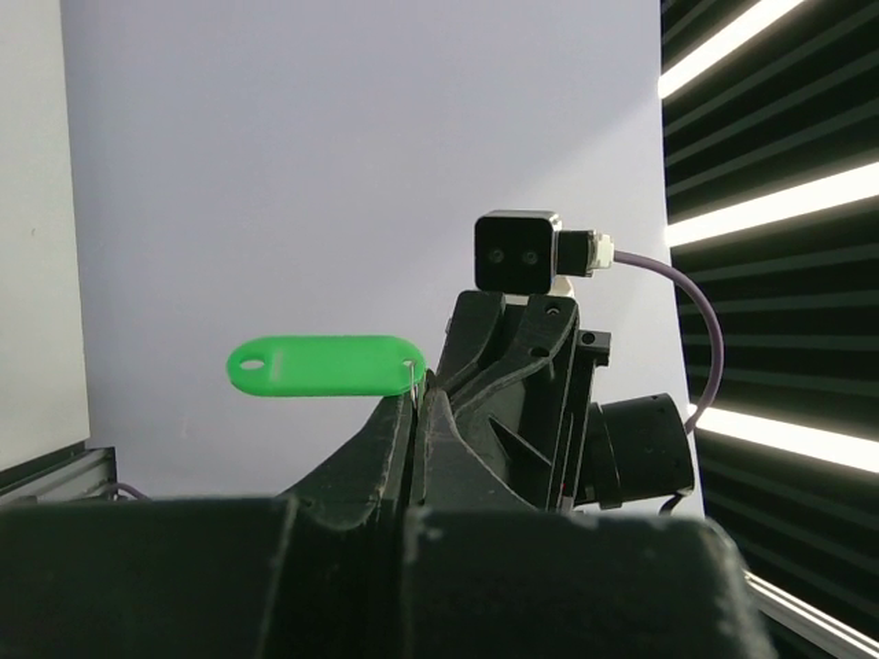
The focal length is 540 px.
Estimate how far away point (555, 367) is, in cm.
23.5
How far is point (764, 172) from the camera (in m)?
1.966
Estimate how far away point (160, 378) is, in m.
0.746
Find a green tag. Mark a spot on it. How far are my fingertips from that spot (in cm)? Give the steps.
Where the fingertips would meet: at (418, 398), depth ≈ 14.9 cm
Green tag: at (272, 364), depth ≈ 12.9 cm
Ahead = object depth − fingertip depth = 12.9 − 14.9 = -2.0 cm
Right of the fingertips ≈ -3.4 cm
Down from the fingertips ≈ -1.0 cm
Total distance = √(ahead² + right² + down²) = √((-2.0)² + (-3.4)² + (-1.0)²) = 4.1 cm
